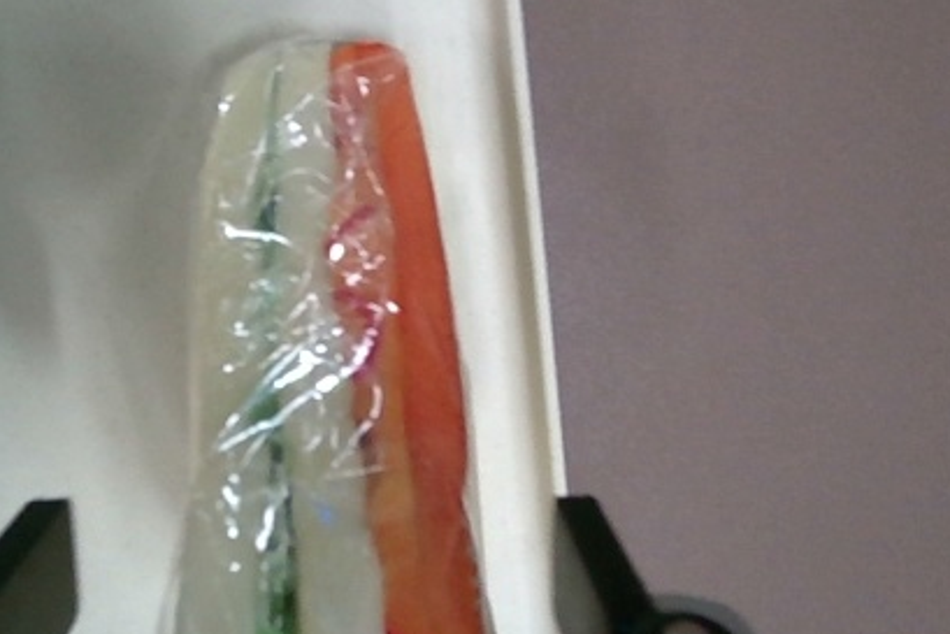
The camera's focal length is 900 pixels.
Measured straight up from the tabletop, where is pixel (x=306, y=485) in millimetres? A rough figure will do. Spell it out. sixty-seven millimetres
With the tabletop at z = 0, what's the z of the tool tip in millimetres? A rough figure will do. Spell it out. sixty-nine millimetres
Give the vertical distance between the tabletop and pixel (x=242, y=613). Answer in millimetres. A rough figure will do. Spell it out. seventy-four millimetres
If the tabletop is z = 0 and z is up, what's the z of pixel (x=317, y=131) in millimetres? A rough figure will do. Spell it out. thirty-four millimetres
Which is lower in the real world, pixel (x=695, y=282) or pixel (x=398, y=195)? pixel (x=695, y=282)
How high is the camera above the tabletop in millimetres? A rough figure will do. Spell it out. two hundred thirteen millimetres
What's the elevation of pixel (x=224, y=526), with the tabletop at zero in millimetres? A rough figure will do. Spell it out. sixty-seven millimetres
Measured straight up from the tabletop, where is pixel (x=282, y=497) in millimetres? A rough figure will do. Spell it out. sixty-seven millimetres
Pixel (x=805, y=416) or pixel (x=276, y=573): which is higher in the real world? pixel (x=276, y=573)
